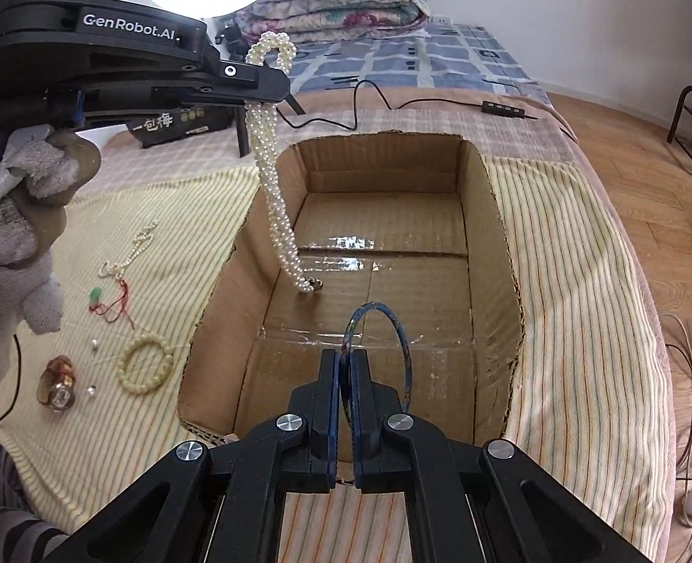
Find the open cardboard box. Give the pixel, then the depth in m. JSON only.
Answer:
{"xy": [486, 219], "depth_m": 0.208}

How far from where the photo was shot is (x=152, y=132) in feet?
1.628

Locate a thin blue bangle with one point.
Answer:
(399, 330)

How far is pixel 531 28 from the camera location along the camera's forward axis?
964mm

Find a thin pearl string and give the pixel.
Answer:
(132,252)

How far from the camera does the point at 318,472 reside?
0.067 meters

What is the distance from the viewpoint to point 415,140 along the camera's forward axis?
0.261m

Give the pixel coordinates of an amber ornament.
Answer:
(57, 382)

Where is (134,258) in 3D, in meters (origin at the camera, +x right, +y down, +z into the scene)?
(-0.247, -0.026, 0.319)

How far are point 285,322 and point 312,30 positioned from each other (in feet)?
3.620

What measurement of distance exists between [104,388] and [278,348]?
7.08 inches

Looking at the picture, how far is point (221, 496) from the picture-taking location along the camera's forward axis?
62mm

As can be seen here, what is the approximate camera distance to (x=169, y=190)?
1.295 feet

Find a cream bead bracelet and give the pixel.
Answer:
[146, 365]

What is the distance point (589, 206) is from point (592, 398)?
20.2 cm

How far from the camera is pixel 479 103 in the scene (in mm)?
428

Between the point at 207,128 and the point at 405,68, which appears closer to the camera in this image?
the point at 207,128

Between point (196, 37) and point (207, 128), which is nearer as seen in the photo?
point (196, 37)

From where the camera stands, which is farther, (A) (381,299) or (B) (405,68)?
(B) (405,68)

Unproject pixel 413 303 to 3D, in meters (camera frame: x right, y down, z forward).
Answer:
(0.049, 0.016, 0.228)

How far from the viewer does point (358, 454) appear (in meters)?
0.072

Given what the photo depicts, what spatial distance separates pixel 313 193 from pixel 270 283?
0.116 metres
